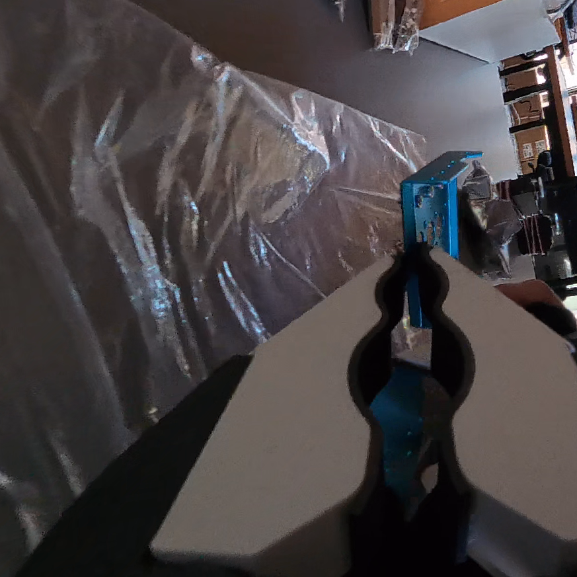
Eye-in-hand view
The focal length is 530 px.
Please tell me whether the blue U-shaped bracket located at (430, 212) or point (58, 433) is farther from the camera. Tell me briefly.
That's the blue U-shaped bracket located at (430, 212).
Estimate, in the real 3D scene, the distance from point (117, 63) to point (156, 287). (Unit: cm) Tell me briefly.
About 5.6cm apart.
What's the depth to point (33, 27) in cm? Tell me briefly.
Close to 13.3cm.
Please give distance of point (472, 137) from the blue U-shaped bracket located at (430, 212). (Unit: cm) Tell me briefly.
About 38.2cm apart.
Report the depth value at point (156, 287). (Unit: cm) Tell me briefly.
Depth: 14.8cm.
